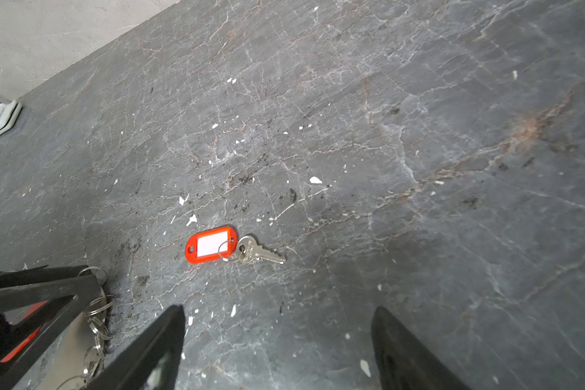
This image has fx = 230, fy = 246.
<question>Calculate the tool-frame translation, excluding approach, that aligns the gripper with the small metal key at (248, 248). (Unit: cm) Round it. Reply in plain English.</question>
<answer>The in-plane displacement from the gripper axis to the small metal key at (248, 248) amounts to 2 cm left and 3 cm down.</answer>
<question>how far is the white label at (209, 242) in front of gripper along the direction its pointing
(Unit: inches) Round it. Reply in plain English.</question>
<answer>Moving straight along its axis, the tool tip reaches the level of the white label at (209, 242) after 3 in.</answer>
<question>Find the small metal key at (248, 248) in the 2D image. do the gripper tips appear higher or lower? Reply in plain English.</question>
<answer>The gripper tips are lower in the 2D image.</answer>
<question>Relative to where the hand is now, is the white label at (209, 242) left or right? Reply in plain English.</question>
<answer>With respect to the fingers, the white label at (209, 242) is located on the left.</answer>
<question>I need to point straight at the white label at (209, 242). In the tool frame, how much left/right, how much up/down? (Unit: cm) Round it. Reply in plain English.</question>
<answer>Aligning the claw with the white label at (209, 242) in the gripper's own frame takes 5 cm left and 4 cm down.</answer>
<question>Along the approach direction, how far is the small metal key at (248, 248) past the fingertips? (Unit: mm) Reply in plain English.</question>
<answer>To be level with the small metal key at (248, 248), the gripper must still advance 70 mm.</answer>
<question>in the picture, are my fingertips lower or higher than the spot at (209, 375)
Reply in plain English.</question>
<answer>In the picture, the fingertips appear higher than the spot at (209, 375).</answer>
